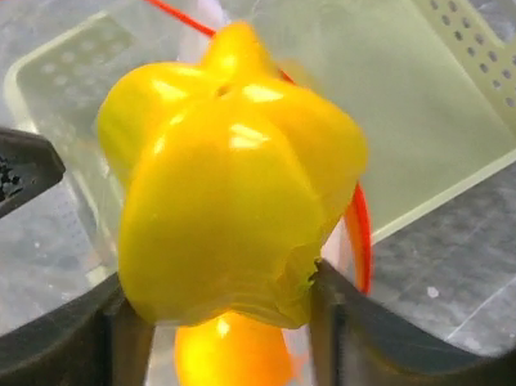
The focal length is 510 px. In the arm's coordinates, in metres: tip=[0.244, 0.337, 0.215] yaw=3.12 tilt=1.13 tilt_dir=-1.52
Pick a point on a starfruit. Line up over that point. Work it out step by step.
Starfruit: pixel (237, 165)
Going straight down, the gripper lands at: (241, 263)
Error right in the image ≈ 0.007 m
Error up in the image ≈ 0.015 m
Image right, in the arm's axes = (cos(yaw), sin(yaw)) = (cos(3.12), sin(3.12)) = (-1.000, 0.022)
Image up, in the arm's axes = (-sin(yaw), cos(yaw)) = (-0.022, -1.000)
Move = error right × image right + error up × image up = 0.007 × (-1.000, 0.022) + 0.015 × (-0.022, -1.000) = (-0.007, -0.015) m
New position = tip + move = (0.244, 0.337) + (-0.007, -0.015) = (0.237, 0.322) m
Distance to move = √((-0.007)² + (-0.015)²) = 0.017 m
Lined up before moving (within 0.02 m)? 0.017 < 0.02, so yes
